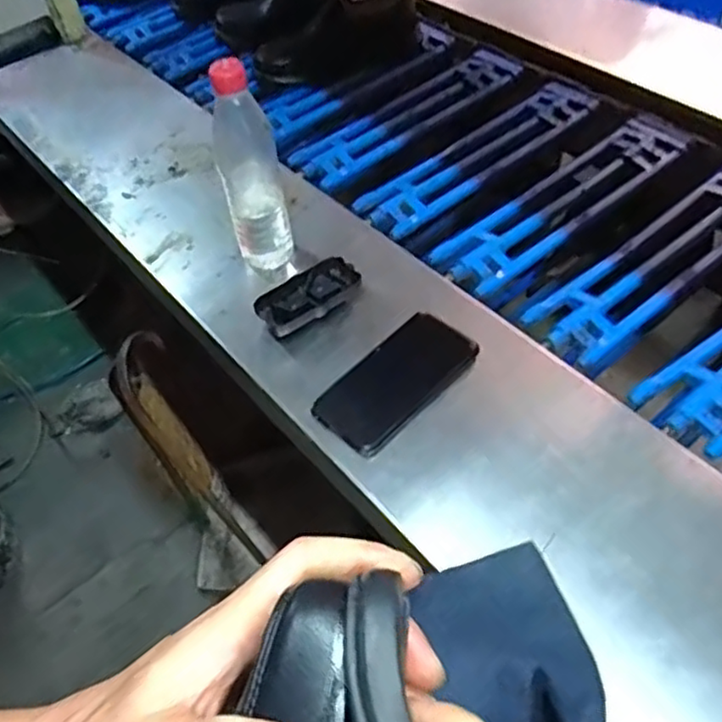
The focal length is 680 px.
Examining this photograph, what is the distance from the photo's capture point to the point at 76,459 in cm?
158.4

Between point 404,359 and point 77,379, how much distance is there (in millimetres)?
1248

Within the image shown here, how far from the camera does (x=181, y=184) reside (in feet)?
2.919

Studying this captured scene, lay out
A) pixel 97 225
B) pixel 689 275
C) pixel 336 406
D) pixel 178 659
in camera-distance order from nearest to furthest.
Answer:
pixel 178 659 → pixel 336 406 → pixel 689 275 → pixel 97 225

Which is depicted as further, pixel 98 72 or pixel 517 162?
pixel 98 72

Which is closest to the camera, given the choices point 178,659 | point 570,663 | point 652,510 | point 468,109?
point 178,659

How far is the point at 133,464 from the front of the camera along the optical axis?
1.585 meters

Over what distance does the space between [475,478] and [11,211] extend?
70.92 inches

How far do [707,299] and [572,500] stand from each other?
69.7 centimetres

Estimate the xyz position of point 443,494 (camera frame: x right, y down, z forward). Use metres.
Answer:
(0.070, 0.113, 0.579)

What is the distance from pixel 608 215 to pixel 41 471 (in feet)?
4.393

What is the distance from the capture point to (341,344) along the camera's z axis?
0.694 metres

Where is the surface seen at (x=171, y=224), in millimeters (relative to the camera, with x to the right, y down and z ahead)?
(-235, -169, 838)

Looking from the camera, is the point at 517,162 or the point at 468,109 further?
the point at 468,109

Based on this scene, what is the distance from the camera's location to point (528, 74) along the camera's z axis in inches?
42.74

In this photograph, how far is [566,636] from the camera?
1.603ft

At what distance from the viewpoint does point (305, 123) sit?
1.044 meters

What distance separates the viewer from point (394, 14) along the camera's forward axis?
108.9 centimetres

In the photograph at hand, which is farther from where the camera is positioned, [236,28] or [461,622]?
[236,28]

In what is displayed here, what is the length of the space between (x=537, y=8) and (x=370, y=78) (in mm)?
391

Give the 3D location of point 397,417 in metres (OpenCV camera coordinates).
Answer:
(0.033, 0.052, 0.625)

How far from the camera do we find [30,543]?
4.928 feet

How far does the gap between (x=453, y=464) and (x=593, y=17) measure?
99.2cm
